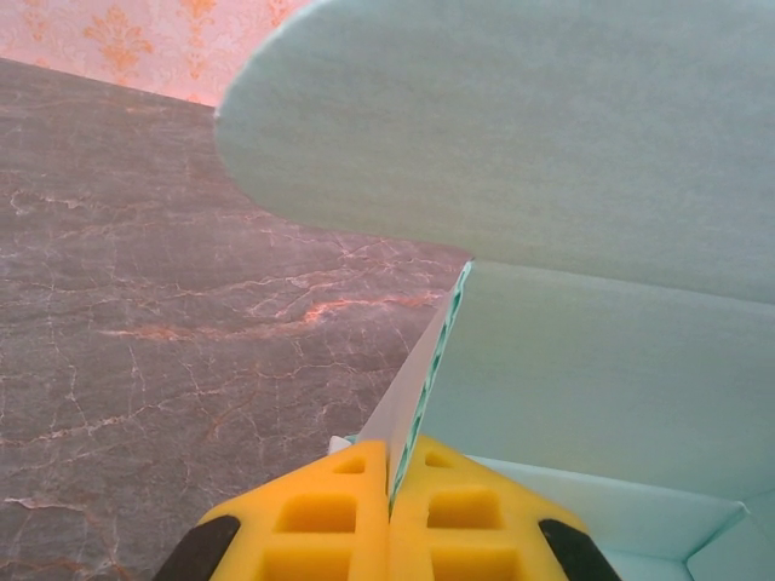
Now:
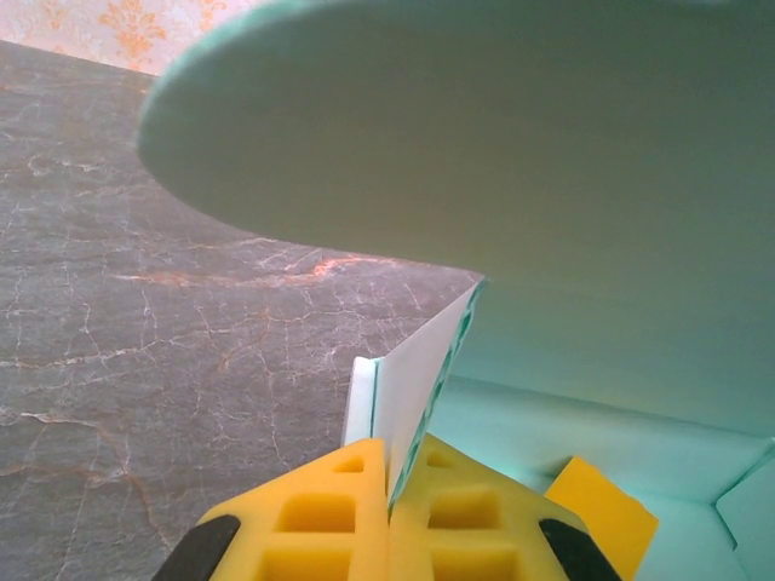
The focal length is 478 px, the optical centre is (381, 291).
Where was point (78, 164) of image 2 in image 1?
[62, 199]
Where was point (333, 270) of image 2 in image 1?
[324, 316]
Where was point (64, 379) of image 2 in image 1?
[50, 456]
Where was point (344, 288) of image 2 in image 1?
[335, 336]
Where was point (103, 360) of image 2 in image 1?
[90, 431]
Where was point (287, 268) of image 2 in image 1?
[278, 315]
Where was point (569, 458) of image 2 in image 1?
hidden
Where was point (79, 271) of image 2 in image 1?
[64, 328]
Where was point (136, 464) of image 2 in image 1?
[124, 552]
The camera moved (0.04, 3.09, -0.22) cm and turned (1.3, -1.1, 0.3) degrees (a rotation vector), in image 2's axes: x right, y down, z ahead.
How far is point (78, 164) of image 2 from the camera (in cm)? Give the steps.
Match in image 1: (62, 199)
Lens distortion: small
Without the rotation = (62, 199) rotated by (-1.3, 1.1, -0.3) degrees = (76, 213)
Parallax in y = 213 - 164 = 49 px
Pixels from centre = 213 - 291 = -78 px
Depth = (focal length * move down - pixels from centre * move ahead) / parallax = (478 * 3.09 - (-78) * (-0.22)) / 49 = (1477.02 - 17.16) / 49 = 1459.86 / 49 = 29.8 cm
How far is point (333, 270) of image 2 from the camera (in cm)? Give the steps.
Match in image 1: (324, 316)
Lens distortion: small
Without the rotation = (324, 316) rotated by (-1.3, 1.1, -0.3) degrees = (333, 327)
Parallax in y = 327 - 270 = 57 px
Pixels from centre = 327 - 291 = 36 px
Depth = (focal length * move down - pixels from centre * move ahead) / parallax = (478 * 3.09 - 36 * (-0.22)) / 57 = (1477.02 - (-7.92)) / 57 = 1484.94 / 57 = 26.1 cm
